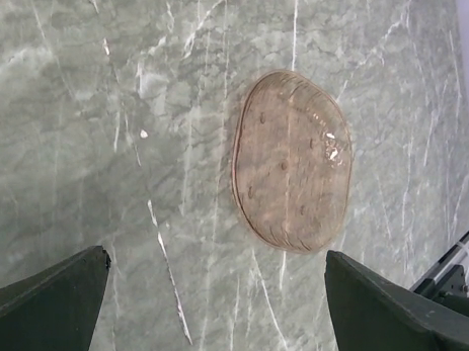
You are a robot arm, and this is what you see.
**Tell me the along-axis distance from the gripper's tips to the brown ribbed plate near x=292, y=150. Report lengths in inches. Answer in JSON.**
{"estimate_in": 7.3}

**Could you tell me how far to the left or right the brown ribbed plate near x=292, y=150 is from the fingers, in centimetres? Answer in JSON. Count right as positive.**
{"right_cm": 5.7}

